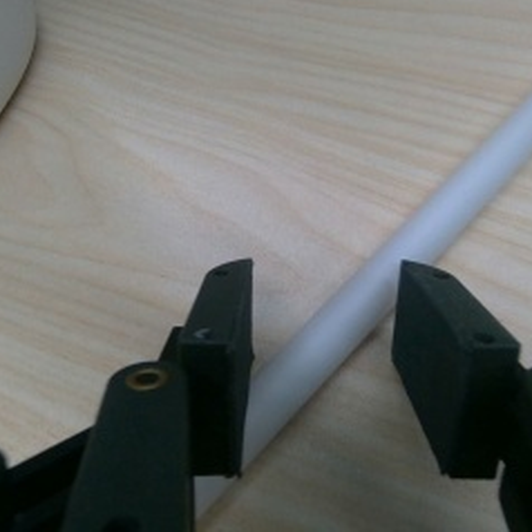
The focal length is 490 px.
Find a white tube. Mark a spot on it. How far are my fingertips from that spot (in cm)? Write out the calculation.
Where the fingertips would meet: pixel (314, 291), depth ≈ 11.2 cm
White tube: pixel (289, 381), depth ≈ 10.0 cm
Ahead = object depth - fingertip depth = 10.0 - 11.2 = -1.2 cm
Right of the fingertips ≈ -0.6 cm
Down from the fingertips ≈ 1.8 cm
Total distance = sqrt(ahead^2 + right^2 + down^2) = sqrt((-1.2)^2 + (-0.6)^2 + 1.8^2) = 2.2 cm
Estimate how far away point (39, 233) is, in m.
0.128
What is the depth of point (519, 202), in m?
0.131
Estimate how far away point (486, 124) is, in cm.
14.5
